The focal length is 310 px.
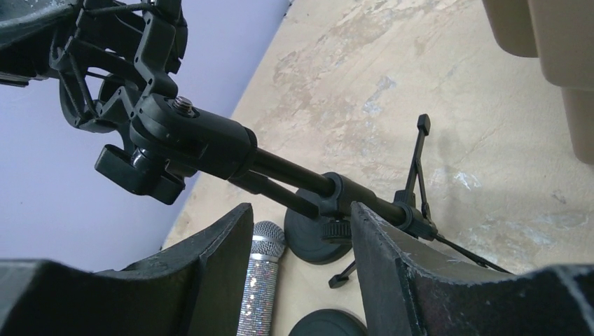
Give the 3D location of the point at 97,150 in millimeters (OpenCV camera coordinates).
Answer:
(-380, -40, 557)

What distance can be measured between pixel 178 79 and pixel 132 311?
0.66m

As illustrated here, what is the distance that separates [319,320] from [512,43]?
282mm

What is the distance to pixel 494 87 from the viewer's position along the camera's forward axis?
299 millimetres

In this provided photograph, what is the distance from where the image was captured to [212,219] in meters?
0.53

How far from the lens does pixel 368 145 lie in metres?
0.37

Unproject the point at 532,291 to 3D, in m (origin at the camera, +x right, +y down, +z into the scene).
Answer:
(0.027, 0.014, 0.036)

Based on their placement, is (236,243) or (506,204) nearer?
(236,243)

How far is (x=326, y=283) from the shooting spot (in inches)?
12.93

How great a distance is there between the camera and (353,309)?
0.974 ft

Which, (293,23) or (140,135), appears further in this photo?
(293,23)

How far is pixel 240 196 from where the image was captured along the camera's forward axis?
0.50 m

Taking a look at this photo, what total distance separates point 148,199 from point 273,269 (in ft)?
1.31

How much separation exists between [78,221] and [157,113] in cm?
60.7

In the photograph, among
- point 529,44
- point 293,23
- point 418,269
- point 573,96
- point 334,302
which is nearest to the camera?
point 418,269

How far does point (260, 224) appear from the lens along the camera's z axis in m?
0.37

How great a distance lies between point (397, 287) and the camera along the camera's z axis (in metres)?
0.08

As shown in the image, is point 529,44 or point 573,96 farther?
point 573,96

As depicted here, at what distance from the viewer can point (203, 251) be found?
0.09 m

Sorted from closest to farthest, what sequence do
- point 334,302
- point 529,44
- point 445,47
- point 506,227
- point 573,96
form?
point 529,44
point 573,96
point 506,227
point 334,302
point 445,47

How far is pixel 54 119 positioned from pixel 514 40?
2.106 feet

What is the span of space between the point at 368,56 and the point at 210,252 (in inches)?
16.61

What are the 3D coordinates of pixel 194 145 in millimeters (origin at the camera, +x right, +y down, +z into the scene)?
(-37, -9, 103)
